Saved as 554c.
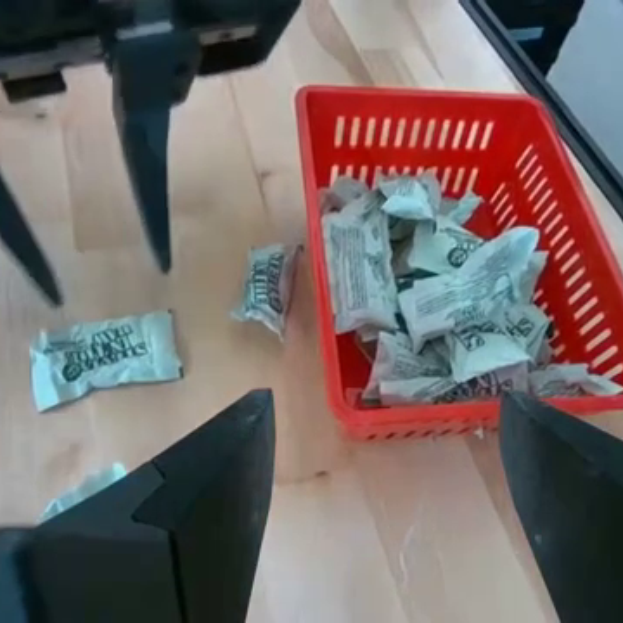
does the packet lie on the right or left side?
left
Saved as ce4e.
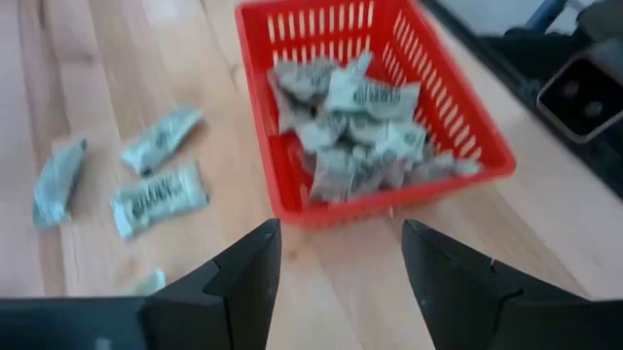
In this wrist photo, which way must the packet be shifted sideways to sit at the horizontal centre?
right
